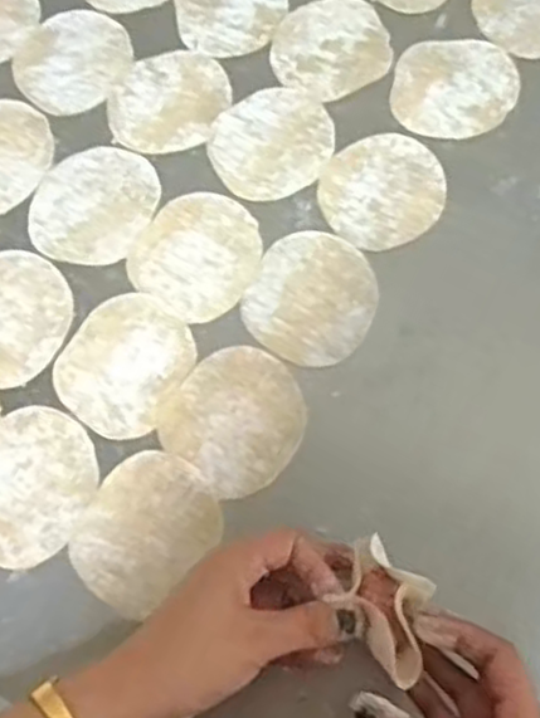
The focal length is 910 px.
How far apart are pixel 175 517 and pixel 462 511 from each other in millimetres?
160

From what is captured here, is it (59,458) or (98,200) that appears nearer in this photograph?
(59,458)

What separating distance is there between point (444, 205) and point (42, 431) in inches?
11.12

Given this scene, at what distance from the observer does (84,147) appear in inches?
23.41

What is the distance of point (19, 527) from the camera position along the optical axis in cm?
51.3

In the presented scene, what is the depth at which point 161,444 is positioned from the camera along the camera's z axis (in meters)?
0.525

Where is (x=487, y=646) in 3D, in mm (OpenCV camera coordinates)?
(99, 130, 421)

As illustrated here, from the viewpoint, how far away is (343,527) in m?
0.511

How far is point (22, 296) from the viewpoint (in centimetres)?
55.9

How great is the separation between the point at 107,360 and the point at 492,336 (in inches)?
9.03

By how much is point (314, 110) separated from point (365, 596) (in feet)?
1.045

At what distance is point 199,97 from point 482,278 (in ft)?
0.731

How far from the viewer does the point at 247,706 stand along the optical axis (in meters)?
0.483

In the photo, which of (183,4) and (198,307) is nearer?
(198,307)

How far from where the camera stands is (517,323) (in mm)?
543

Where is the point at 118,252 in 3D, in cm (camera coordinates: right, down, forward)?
(-9.5, -6.7, 57.0)

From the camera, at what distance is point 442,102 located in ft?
1.951

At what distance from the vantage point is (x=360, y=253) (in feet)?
1.847

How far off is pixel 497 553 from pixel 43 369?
28.2 cm

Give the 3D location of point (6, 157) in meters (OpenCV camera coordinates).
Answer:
(-0.173, -0.132, 0.593)

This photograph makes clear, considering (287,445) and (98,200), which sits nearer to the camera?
(287,445)
